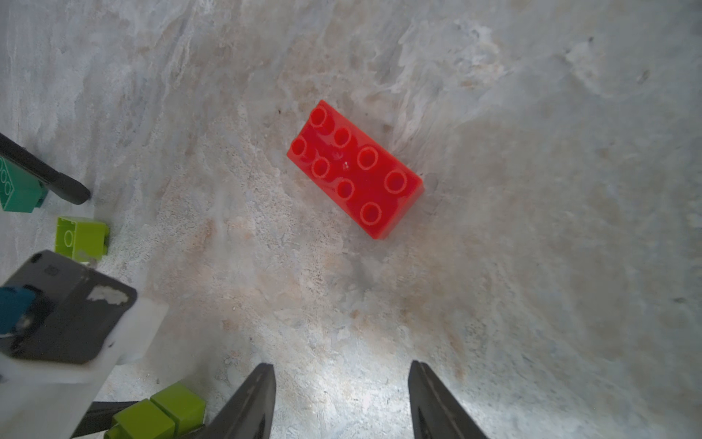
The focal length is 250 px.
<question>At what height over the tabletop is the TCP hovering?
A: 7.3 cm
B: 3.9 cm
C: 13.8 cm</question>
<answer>B: 3.9 cm</answer>
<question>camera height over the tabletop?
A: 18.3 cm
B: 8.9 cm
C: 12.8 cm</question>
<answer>C: 12.8 cm</answer>
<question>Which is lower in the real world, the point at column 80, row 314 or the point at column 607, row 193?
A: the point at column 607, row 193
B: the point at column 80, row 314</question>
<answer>A: the point at column 607, row 193</answer>
